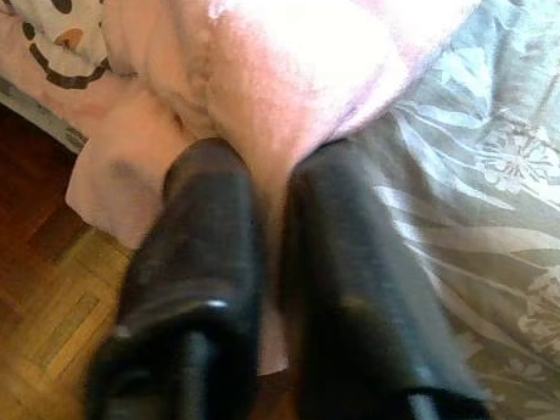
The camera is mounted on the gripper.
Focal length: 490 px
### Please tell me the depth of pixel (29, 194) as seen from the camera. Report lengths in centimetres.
It's roughly 79.2 centimetres from the lens.

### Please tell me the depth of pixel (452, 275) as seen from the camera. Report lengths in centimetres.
It's roughly 36.3 centimetres from the lens.

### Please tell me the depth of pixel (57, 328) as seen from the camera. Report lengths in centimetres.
It's roughly 72.1 centimetres from the lens.

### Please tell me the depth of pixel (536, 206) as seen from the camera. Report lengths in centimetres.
It's roughly 35.5 centimetres from the lens.

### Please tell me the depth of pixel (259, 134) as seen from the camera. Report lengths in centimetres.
It's roughly 7.0 centimetres from the lens.

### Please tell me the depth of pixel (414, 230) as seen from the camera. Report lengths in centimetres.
It's roughly 36.1 centimetres from the lens.

